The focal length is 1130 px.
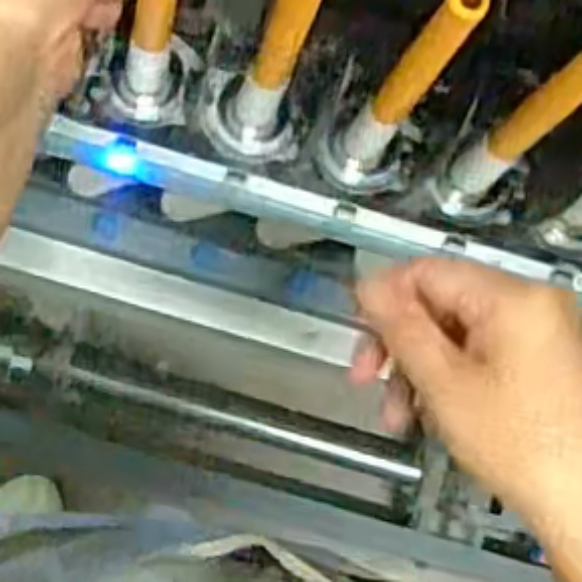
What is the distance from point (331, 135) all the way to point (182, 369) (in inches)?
30.14

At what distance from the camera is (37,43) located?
420mm

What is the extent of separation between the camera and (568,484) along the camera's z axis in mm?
402

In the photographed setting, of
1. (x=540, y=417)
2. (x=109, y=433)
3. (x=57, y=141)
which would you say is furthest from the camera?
(x=109, y=433)

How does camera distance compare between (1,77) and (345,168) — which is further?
(345,168)

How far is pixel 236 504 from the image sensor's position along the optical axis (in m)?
1.34

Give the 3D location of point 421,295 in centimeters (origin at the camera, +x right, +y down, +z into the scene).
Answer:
(4.9, 0.2, 43.7)

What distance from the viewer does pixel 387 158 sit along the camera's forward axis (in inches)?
27.92

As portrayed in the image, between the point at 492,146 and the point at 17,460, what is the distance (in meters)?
0.84

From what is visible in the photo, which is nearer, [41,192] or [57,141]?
[57,141]

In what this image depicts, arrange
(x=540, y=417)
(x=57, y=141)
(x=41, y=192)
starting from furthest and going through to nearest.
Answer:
(x=41, y=192) > (x=57, y=141) > (x=540, y=417)

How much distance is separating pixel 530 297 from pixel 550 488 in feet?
0.22

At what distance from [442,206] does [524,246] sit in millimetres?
56

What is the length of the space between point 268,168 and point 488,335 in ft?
0.99

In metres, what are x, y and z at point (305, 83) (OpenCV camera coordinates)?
(0.008, -0.124, 0.685)

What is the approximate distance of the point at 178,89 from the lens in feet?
2.28

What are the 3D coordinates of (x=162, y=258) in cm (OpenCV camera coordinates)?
(-9.1, -2.3, 79.1)

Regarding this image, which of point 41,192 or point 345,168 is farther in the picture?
point 41,192

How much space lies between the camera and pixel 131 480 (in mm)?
1344

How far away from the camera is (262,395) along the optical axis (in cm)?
143.4

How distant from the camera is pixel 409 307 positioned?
0.43m

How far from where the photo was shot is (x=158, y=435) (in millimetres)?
1339

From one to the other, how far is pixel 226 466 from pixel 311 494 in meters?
0.11
